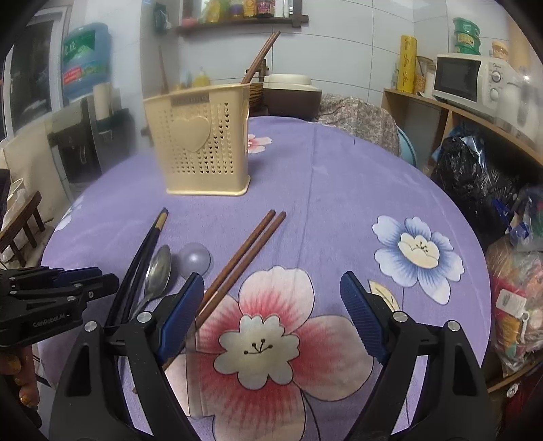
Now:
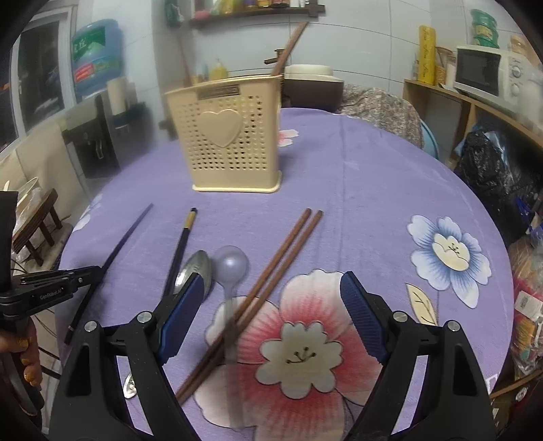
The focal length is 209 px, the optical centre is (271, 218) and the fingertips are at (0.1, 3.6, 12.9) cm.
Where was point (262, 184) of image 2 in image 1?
[229, 187]
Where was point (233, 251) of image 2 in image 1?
[198, 248]
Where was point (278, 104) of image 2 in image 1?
[247, 112]
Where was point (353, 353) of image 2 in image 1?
[310, 346]
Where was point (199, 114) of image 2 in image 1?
[172, 120]
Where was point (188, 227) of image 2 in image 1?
[159, 227]
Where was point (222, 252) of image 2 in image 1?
[188, 249]
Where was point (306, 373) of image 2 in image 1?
[264, 364]
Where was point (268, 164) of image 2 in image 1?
[235, 168]
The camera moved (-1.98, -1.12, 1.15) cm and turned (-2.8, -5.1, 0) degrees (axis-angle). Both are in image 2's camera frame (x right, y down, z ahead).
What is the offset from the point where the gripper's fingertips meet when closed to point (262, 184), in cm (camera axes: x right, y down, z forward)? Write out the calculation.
Match in image 1: (229, 187)
Lens distortion: small
With the camera's turn undone = (229, 187) rotated by (2.8, 5.1, 0) degrees = (248, 177)
Disparity in x = 248 − 262 = -14 px
Pixels from centre = 248 − 271 = -23 px
Depth = (focal length × move right − pixels from centre × move ahead) ÷ disparity = (209 × (-1.98) − (-23) × 1.15) ÷ (-14) = (-413.82 − (-26.45)) ÷ (-14) = -387.37 ÷ (-14) = 27.7 cm
Right of the camera ≈ -1.3 cm
Down from the camera ≈ -4.7 cm
From the fingertips = (right, down, depth) − fingertips = (-1.3, -4.7, 27.7) − (0.1, 3.6, 12.9) = (-1.4, -8.3, 14.8) cm
Between the fingers? no
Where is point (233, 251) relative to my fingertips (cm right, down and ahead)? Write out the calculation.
Match in image 1: (198, 248)
Lens distortion: too large to triangulate
Depth ≈ 19.3 cm
Right of the camera = (x − centre x) × depth ÷ focal length = (233 − 271) × 19.3 ÷ 209 = -3.5 cm
Down from the camera = (y − centre y) × depth ÷ focal length = (251 − 218) × 19.3 ÷ 209 = 3.0 cm
From the fingertips = (right, down, depth) − fingertips = (-3.5, 3.0, 19.3) − (0.1, 3.6, 12.9) = (-3.6, -0.6, 6.4) cm
Between the fingers? no
